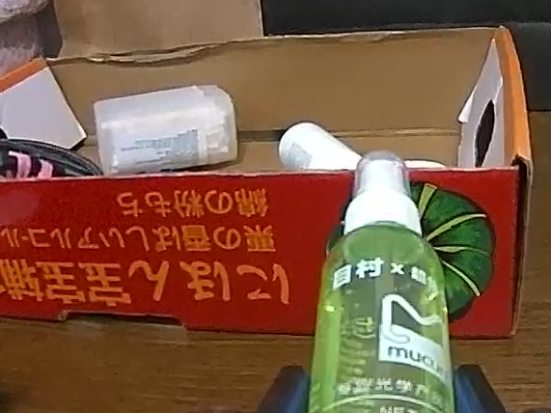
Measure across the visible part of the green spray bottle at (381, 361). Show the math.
Real span ≈ 2.7 cm
Edges: (313, 361), (450, 361)
Span in the image = 450 - 313 = 137 px
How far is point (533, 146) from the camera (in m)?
0.454
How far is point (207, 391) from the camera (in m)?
0.254
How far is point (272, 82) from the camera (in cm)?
47.7
